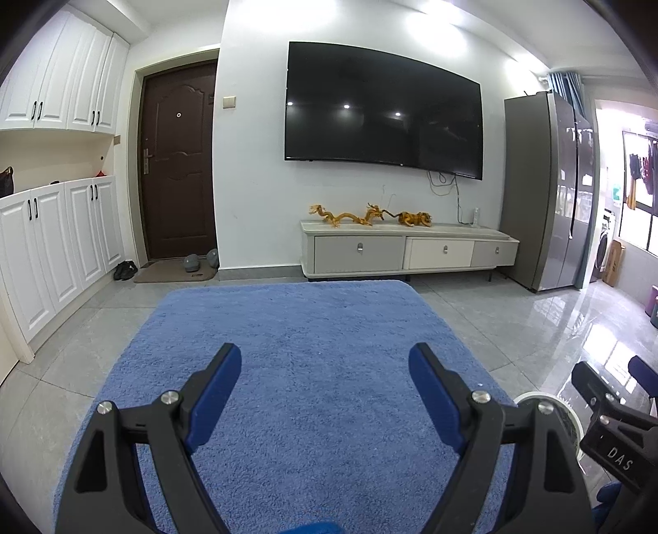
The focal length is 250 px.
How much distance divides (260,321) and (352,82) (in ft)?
5.363

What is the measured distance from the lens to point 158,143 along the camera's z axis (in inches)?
69.50

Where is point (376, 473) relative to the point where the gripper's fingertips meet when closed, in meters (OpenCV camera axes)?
(0.050, 0.158, 0.060)

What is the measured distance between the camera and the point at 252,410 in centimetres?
26.4

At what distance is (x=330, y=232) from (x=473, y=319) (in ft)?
3.314

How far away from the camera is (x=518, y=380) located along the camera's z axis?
2.710 ft

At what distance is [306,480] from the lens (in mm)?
186

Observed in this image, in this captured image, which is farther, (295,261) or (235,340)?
(295,261)

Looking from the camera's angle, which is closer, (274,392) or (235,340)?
(274,392)

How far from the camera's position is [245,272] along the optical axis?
176.3 cm

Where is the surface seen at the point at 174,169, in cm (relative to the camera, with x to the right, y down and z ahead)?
(-141.8, -101.8, 190.7)

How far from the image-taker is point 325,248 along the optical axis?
1478mm

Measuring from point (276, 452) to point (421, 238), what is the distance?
1.580m

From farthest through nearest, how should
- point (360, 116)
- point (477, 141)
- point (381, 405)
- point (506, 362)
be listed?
1. point (477, 141)
2. point (360, 116)
3. point (506, 362)
4. point (381, 405)

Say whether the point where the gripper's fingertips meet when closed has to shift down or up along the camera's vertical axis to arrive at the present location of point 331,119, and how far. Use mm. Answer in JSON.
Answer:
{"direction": "up", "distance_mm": 1045}

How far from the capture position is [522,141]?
1461 millimetres

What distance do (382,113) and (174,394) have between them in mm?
1818

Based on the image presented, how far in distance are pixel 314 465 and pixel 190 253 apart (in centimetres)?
246.2

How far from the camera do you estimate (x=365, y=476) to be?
0.618ft

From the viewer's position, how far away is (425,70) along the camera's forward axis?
129.3cm

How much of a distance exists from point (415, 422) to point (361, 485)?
0.339 ft

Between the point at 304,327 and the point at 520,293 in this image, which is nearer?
the point at 304,327

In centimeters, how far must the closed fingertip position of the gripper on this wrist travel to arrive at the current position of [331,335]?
28.8

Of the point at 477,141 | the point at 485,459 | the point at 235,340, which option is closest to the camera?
the point at 485,459

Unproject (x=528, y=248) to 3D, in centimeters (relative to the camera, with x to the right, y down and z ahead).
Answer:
(173.5, -25.4, 164.9)

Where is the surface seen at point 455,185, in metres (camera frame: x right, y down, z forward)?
(1.056, -0.749, 1.768)

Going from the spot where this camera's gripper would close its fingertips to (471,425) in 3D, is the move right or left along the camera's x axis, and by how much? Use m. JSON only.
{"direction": "right", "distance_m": 0.047}
